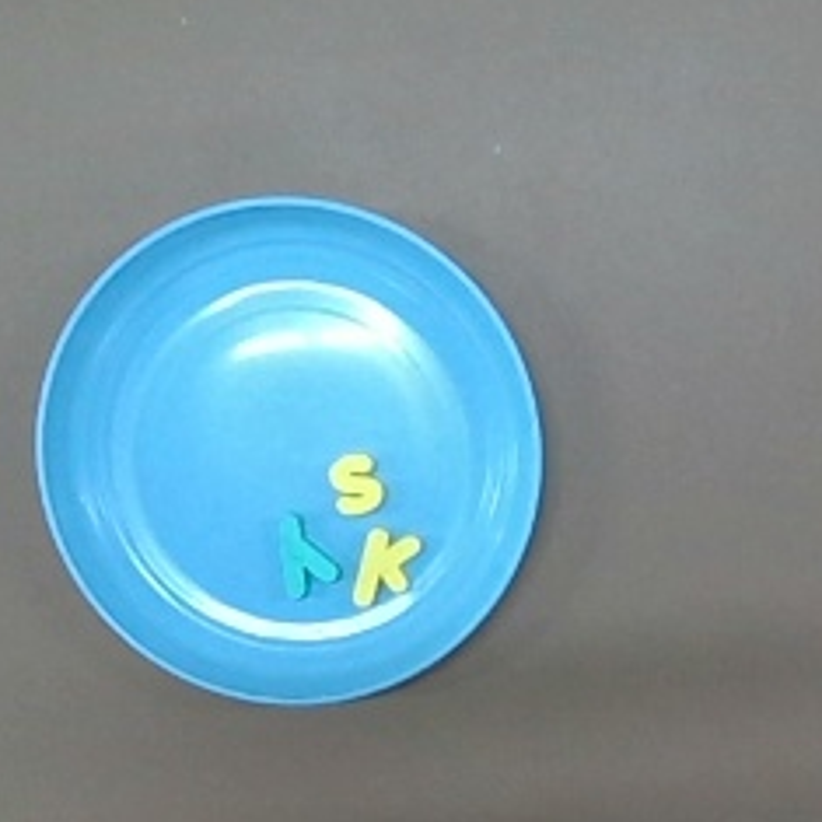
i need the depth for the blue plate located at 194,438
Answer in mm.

approx. 544 mm

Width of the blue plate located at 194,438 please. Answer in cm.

approx. 19.9 cm

